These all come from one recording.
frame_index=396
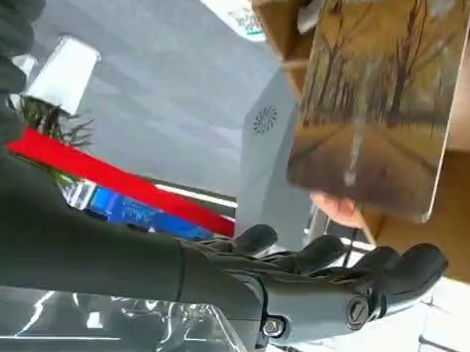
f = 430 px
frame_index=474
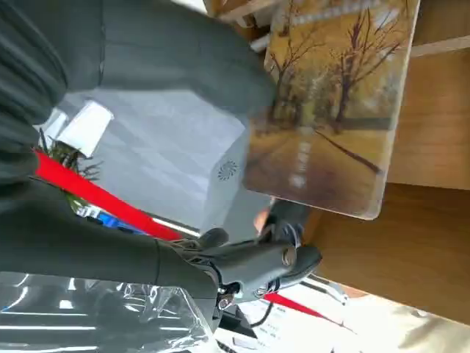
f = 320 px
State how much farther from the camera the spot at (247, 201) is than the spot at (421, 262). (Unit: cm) 105.2 cm.
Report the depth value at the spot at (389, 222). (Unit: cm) 16.6 cm.
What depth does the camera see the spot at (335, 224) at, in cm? 18.3 cm.
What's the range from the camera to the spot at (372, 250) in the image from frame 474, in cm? 16.3 cm.
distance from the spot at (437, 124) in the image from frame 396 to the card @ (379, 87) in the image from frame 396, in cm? 2.3 cm.
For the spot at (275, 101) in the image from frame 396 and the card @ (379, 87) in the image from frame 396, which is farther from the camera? The spot at (275, 101) in the image from frame 396.
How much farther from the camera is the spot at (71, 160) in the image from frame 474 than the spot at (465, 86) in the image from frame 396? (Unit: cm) 252.5 cm.
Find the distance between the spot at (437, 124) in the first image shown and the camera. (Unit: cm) 10.6 cm.
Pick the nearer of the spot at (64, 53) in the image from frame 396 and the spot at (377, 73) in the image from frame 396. The spot at (377, 73) in the image from frame 396.
